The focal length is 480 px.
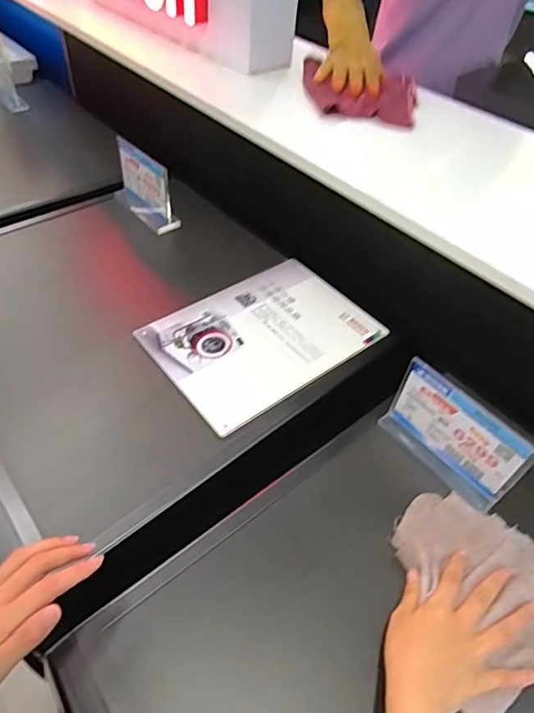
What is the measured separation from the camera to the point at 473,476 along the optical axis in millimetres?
537

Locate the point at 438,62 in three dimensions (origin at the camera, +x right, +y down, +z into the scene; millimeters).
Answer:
(388, -665, 1076)

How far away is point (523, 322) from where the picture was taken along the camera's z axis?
0.789m

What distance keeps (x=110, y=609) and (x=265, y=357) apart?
342mm

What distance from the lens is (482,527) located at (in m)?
0.506

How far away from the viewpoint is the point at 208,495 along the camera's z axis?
1.710 ft

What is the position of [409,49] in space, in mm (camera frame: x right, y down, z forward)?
(318, -682, 1057)

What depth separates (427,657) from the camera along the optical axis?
1.290ft

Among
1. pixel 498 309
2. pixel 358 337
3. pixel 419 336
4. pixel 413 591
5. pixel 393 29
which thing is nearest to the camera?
pixel 413 591

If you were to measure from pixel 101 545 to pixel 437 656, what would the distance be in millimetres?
314

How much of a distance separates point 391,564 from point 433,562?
0.043m

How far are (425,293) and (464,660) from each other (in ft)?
1.981

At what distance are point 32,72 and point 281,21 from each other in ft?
2.746

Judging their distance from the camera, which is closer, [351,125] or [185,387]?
[185,387]

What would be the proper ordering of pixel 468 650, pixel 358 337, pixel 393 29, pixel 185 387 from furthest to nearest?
pixel 393 29
pixel 358 337
pixel 185 387
pixel 468 650

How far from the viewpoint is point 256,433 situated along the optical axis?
0.575 metres

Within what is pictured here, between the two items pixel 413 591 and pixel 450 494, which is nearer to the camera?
pixel 413 591

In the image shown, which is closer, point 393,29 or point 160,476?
point 160,476

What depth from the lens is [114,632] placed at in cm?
43.2

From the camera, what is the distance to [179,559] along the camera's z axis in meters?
0.474

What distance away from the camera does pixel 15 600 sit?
349 millimetres

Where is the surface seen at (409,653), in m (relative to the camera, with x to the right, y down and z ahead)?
(0.114, 0.238, 0.397)

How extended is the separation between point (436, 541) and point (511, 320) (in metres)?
0.448
